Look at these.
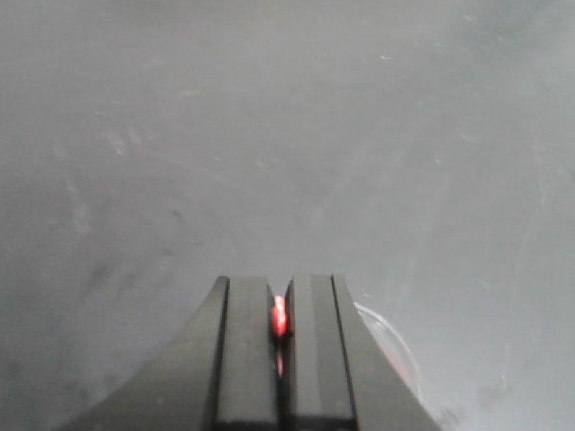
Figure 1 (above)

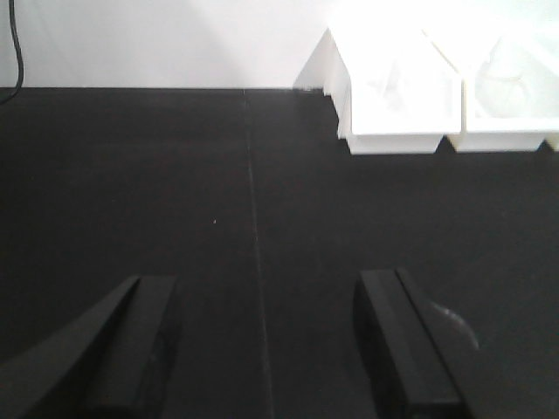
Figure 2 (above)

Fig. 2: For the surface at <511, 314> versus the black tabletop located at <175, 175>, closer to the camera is the surface at <511, 314>.
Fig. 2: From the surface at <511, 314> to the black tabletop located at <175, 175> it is 428 mm.
